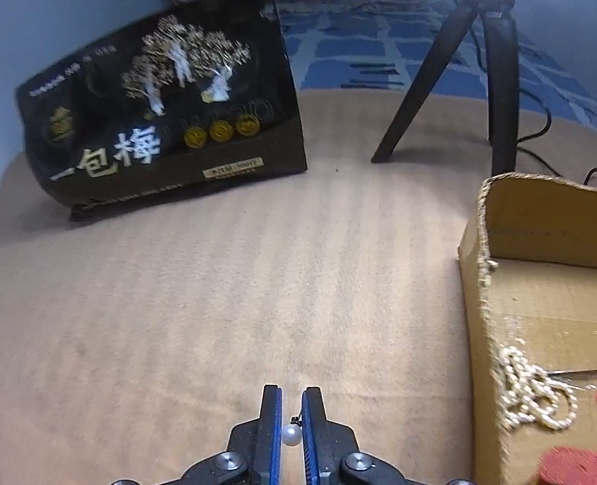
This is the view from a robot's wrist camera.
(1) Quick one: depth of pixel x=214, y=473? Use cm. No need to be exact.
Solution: About 7 cm.
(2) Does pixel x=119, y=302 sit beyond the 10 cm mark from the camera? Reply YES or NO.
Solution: YES.
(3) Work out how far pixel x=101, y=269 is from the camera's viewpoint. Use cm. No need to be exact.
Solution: About 24 cm.
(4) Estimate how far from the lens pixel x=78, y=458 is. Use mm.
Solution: About 143 mm.
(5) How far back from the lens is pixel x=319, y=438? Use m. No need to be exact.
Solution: About 0.08 m.
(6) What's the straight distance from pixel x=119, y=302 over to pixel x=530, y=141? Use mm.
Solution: About 408 mm.
